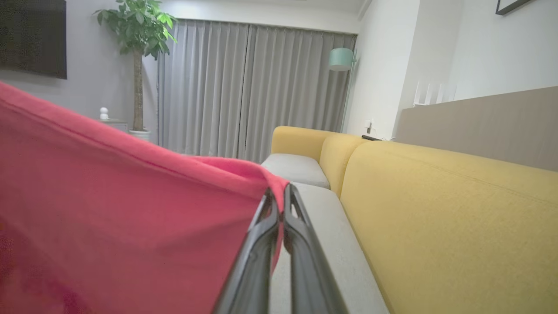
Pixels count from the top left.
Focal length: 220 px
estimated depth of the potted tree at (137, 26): 239 centimetres.
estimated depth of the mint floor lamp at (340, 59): 257 centimetres.
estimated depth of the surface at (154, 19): 253 centimetres.
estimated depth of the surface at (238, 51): 319 centimetres.
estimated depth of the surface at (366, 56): 235 centimetres.
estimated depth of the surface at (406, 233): 53 centimetres.
